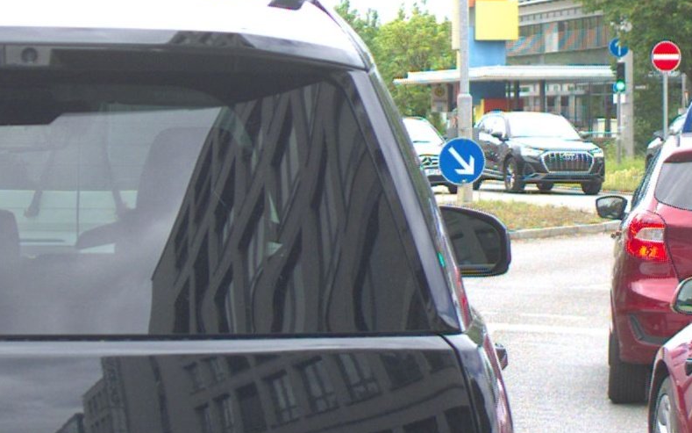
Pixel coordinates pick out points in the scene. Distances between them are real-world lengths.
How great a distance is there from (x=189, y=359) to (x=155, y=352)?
0.15 ft

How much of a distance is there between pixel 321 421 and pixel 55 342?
41cm

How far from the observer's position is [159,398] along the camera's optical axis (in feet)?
12.3

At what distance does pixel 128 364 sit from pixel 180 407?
0.13 meters

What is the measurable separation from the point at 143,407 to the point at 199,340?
123 mm

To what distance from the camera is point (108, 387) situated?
3.78 m

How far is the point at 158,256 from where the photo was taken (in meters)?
3.74

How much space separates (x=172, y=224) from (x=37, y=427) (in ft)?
1.08

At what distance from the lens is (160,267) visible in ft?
14.3

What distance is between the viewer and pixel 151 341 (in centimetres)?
392

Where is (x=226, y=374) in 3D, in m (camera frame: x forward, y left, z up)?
(3.78, 0.15, -0.20)

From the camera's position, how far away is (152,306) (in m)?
3.89

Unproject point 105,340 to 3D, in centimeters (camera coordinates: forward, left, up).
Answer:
(386, 31, -16)

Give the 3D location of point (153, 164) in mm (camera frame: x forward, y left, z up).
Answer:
(3853, 248, 65)

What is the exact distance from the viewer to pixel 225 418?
12.0 ft

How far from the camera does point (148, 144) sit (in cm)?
391

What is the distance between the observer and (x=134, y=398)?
375cm
